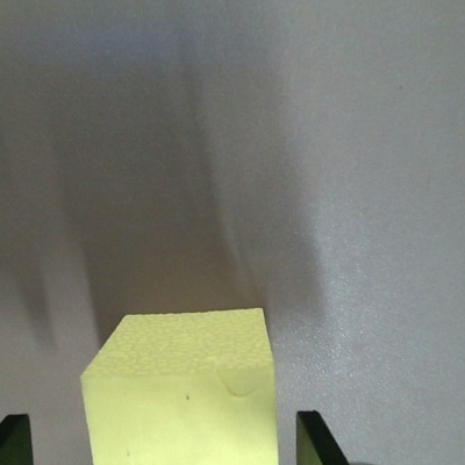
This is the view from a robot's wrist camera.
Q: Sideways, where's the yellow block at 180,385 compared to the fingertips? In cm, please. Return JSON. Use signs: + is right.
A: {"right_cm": 0.6}
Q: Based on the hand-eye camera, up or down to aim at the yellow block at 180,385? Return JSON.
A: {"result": "up"}
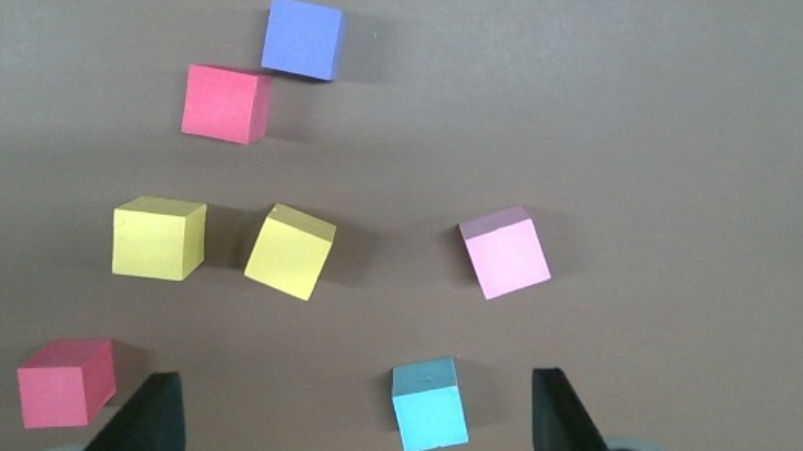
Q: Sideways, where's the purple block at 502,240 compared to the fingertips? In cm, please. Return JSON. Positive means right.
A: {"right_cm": 10.7}
